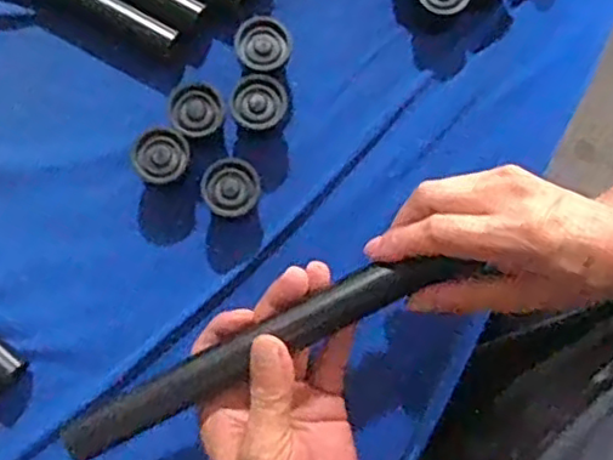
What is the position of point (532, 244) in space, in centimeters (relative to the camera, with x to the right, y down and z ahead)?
(11.3, 0.7, 36.3)

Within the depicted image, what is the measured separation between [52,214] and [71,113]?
0.216ft

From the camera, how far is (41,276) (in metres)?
0.45

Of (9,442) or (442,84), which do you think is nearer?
(9,442)

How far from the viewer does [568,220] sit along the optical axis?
1.242 feet

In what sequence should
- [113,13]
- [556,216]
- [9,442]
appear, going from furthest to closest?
[113,13] > [9,442] > [556,216]

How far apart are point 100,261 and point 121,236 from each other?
21 millimetres

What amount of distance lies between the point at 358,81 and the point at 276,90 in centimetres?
6.4

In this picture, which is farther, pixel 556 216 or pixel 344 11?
pixel 344 11

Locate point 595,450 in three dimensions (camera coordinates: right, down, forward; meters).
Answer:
(0.164, 0.125, 0.411)

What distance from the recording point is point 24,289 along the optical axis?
447mm

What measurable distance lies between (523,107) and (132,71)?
0.856 ft

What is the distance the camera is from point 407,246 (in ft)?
1.25

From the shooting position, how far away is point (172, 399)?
1.289 feet

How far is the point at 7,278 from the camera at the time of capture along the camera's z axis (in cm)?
44.7

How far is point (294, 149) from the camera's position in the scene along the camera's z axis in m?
0.47

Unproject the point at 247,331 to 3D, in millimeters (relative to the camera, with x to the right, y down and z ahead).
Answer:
(-32, 55, 393)

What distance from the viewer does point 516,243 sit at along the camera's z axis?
363mm

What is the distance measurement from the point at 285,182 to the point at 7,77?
0.20 meters

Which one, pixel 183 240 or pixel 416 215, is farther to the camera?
pixel 183 240

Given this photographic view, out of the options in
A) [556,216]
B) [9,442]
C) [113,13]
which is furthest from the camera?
[113,13]

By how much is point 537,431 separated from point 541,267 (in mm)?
149

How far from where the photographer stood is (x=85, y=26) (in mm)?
476
